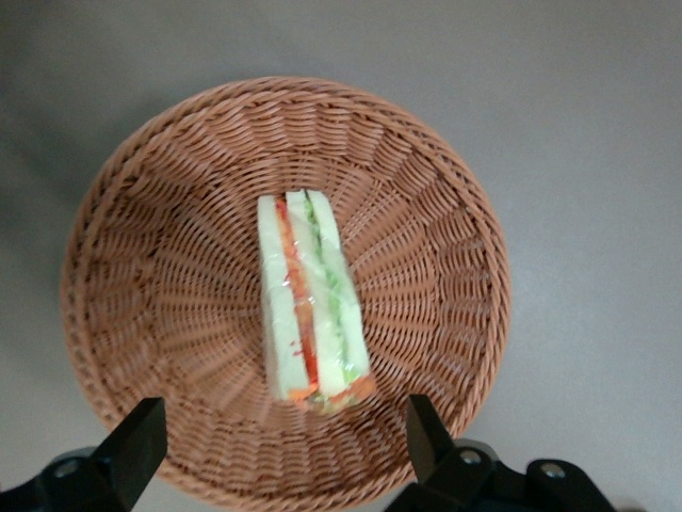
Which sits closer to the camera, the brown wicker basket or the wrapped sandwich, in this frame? wrapped sandwich
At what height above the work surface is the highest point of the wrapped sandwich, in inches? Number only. 5.3
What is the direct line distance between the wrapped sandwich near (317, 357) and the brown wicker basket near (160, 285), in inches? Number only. 6.4
